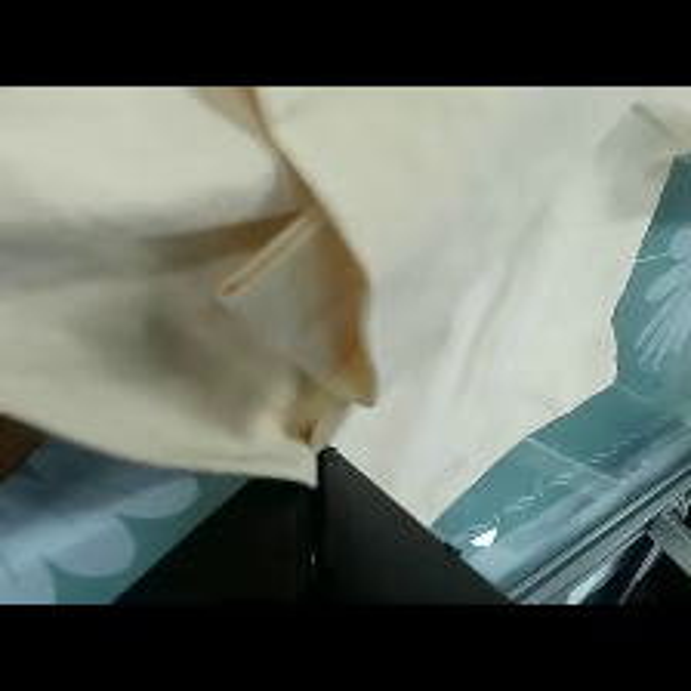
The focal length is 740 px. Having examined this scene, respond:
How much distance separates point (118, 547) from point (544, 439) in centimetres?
18.9

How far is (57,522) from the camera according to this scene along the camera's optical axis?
13.8 centimetres

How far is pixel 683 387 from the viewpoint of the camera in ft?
1.26

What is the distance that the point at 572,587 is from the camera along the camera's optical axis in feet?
1.46

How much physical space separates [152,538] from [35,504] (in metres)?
0.03

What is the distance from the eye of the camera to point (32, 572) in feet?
0.46

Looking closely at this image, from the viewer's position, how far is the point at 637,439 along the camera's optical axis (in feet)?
1.24

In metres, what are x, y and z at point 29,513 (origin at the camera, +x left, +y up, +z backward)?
(0.052, -0.028, -0.133)

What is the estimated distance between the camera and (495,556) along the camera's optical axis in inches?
12.73

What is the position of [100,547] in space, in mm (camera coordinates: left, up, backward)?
(45, -38, -149)

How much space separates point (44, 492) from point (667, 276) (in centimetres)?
25.4

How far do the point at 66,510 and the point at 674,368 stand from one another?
311mm

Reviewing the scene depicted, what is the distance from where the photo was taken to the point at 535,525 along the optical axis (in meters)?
0.34

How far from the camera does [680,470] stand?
1.547 ft

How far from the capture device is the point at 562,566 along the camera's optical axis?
40.6 centimetres

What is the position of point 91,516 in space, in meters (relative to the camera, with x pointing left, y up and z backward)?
(0.044, -0.031, -0.143)
